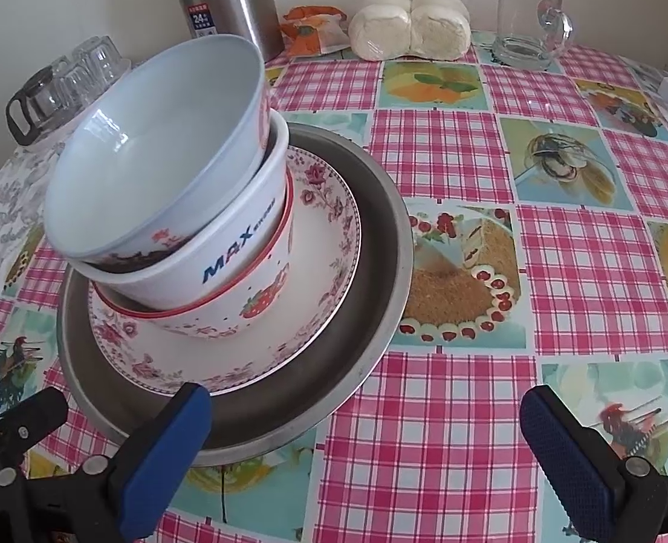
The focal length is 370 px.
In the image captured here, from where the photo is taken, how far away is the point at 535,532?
0.476 feet

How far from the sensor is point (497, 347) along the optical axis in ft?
0.69

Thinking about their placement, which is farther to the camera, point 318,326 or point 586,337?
point 586,337

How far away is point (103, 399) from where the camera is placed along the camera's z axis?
17.0 centimetres

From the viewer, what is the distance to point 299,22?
43.3cm

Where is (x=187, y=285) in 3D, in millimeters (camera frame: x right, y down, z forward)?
(-55, 5, 131)

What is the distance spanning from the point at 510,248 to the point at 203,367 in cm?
21.8

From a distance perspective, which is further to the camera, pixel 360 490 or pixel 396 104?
pixel 396 104

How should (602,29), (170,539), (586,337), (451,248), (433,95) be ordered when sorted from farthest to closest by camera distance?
(602,29), (433,95), (451,248), (586,337), (170,539)

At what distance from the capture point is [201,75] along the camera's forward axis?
15.2 centimetres

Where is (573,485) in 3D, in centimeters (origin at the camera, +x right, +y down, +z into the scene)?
(5.6, 5.1, 6.4)

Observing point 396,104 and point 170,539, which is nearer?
point 170,539

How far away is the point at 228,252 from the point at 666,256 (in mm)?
322

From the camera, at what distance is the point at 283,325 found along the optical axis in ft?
0.67

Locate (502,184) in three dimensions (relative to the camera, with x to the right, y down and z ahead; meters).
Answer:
(0.138, -0.073, 0.281)

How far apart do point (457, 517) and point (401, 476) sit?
0.04m

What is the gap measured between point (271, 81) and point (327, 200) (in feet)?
0.94

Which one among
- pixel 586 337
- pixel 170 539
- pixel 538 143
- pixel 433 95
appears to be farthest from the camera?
pixel 433 95

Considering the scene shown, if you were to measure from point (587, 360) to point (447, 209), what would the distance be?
0.495ft

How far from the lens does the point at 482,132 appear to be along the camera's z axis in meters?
0.32

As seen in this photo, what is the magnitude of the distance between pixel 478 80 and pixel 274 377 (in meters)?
0.39

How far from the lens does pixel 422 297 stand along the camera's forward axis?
0.778 ft

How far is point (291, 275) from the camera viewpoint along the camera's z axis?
227 mm
